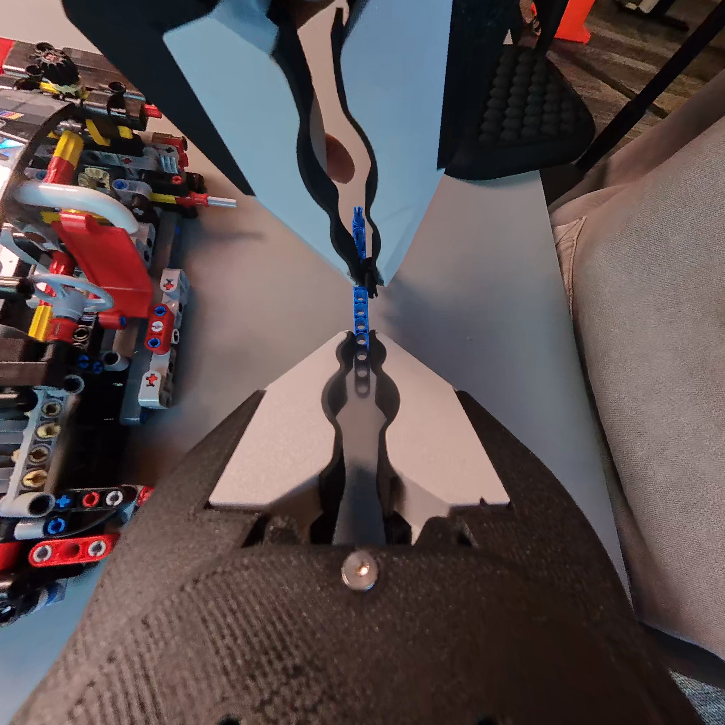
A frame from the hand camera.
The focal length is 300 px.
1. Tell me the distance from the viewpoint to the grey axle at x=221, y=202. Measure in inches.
That's 6.8 in.
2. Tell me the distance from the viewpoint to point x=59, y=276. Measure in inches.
That's 4.0 in.
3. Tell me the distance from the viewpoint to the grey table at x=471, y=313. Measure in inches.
That's 8.0 in.
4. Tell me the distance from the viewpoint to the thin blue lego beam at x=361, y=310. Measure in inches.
That's 6.1 in.
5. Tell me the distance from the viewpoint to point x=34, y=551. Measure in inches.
That's 4.0 in.
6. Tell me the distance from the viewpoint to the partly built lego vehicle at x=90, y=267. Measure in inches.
That's 5.2 in.
